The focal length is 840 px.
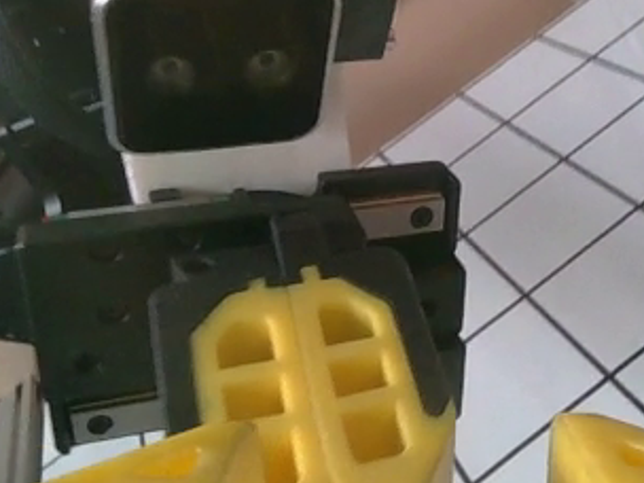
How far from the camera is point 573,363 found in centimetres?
49.9

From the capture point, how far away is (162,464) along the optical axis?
0.274 ft

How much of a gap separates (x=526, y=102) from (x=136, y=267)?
2.026 ft

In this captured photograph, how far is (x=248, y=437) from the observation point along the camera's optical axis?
0.090 m

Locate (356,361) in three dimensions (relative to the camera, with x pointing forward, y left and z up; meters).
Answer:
(0.158, -0.007, -0.022)

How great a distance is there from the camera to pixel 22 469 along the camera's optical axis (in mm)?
766

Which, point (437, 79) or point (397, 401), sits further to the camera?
point (437, 79)

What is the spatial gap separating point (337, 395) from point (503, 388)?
1.263ft

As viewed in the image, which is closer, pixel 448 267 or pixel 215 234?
pixel 215 234

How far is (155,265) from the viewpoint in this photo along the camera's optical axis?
0.597 feet

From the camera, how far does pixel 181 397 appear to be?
0.150m

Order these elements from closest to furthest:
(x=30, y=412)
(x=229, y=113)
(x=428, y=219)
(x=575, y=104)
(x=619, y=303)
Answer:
(x=229, y=113), (x=428, y=219), (x=619, y=303), (x=575, y=104), (x=30, y=412)

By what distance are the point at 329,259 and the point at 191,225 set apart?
30 mm

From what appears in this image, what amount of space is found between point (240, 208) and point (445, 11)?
723mm

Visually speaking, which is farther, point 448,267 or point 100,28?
point 448,267

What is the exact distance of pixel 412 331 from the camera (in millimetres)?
162

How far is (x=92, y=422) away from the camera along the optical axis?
8.10 inches

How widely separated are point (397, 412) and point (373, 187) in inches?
2.59

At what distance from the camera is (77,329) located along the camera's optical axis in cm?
18.6

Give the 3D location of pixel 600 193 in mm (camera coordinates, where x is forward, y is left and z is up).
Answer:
(594, -202, 34)

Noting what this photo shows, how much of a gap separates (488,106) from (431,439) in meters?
0.658

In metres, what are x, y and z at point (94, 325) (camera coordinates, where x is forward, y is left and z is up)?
(0.186, 0.048, -0.017)

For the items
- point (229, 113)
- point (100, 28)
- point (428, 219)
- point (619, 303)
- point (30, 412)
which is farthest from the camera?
point (30, 412)
